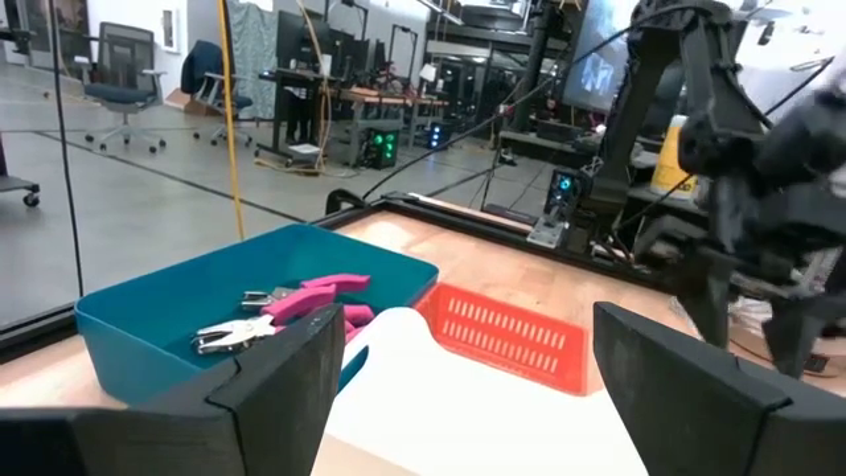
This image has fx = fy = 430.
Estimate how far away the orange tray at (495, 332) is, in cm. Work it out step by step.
Real size ≈ 17.0 cm
Edge pixels: (415, 307), (585, 363)
Size in pixels = √((585 − 415)² + (363 − 307)²) = 179 px
Depth = focal length × real size ÷ size in pixels = 430 × 17.0 ÷ 179 = 40.8 cm
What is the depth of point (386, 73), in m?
4.025
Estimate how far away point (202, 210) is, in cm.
292.9
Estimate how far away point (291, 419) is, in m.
0.075
